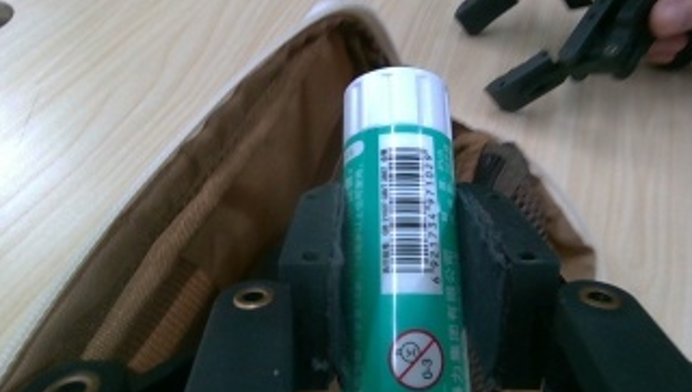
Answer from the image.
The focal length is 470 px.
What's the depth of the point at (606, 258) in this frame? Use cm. about 22.4 centimetres
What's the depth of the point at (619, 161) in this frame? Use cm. about 26.3 centimetres
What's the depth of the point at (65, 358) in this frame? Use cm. about 8.9 centimetres
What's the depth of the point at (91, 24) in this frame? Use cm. about 33.3 centimetres
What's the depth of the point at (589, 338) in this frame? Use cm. about 6.1 centimetres
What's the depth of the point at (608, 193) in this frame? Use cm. about 24.8 centimetres
